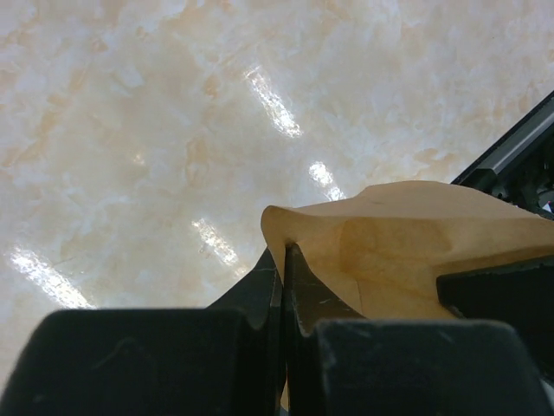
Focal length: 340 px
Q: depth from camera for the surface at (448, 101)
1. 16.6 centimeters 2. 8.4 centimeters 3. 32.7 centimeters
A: 3. 32.7 centimeters
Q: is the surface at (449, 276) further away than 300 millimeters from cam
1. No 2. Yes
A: 1. No
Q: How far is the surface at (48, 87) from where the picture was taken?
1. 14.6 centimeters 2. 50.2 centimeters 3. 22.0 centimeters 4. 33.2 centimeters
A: 3. 22.0 centimeters
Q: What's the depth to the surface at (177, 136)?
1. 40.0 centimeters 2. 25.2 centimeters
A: 2. 25.2 centimeters
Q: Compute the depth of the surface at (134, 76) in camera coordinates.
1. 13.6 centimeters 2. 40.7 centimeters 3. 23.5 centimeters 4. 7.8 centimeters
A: 3. 23.5 centimeters
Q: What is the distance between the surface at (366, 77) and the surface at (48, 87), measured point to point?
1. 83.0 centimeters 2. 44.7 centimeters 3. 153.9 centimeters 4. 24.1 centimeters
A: 4. 24.1 centimeters
